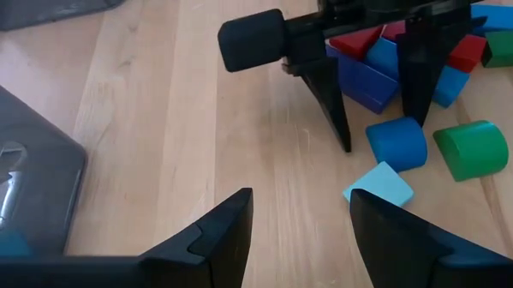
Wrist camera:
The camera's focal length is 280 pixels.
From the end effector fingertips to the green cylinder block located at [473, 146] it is 14.0 centimeters.
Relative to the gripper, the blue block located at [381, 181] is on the right.
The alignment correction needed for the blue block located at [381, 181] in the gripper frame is 5.8 centimeters to the right and 2.1 centimeters down.
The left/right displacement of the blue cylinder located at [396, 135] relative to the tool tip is 7.2 centimeters to the right.
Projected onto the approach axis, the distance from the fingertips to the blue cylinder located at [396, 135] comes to 8.6 centimeters.
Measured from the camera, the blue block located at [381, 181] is 18.1 centimeters away.
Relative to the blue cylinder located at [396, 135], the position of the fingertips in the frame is lower.
